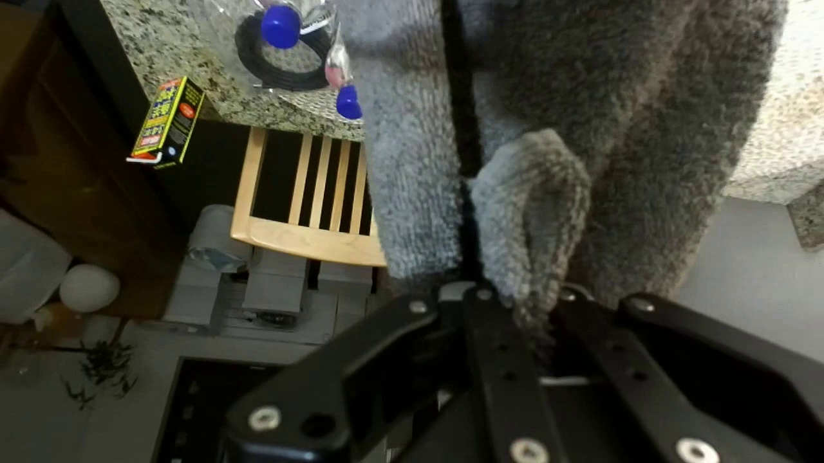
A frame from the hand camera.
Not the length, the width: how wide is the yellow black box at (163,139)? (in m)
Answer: Looks like 0.065 m.
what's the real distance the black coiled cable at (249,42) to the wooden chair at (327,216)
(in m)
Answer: About 0.471 m.
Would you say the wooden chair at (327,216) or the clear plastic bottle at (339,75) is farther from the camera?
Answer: The wooden chair sits farther back.
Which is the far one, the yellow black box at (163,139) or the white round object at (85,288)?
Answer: the white round object
